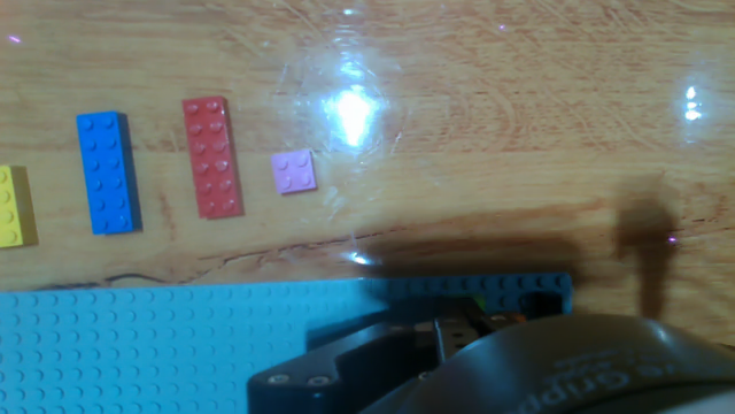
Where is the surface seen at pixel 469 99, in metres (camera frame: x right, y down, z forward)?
(0.040, -0.047, 0.221)

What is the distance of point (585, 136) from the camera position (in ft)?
0.733

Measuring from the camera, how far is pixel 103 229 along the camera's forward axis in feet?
0.685

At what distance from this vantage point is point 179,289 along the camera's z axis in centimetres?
21.9

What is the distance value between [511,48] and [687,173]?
9.4 centimetres

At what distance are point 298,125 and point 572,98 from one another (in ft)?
0.385

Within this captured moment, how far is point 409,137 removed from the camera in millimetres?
221

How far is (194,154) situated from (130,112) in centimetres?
3.5

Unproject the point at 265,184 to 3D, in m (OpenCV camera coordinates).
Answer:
(-0.046, -0.011, 0.221)

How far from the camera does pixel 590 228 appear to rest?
0.741 ft

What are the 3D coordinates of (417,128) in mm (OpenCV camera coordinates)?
(18, -35, 221)

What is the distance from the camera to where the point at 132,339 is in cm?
21.9

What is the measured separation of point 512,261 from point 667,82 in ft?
0.332

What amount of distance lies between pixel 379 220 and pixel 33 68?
0.156 meters

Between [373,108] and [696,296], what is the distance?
0.163 m

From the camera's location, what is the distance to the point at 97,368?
0.219m

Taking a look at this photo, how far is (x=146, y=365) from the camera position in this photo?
0.220 m

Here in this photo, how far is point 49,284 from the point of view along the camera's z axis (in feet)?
0.722
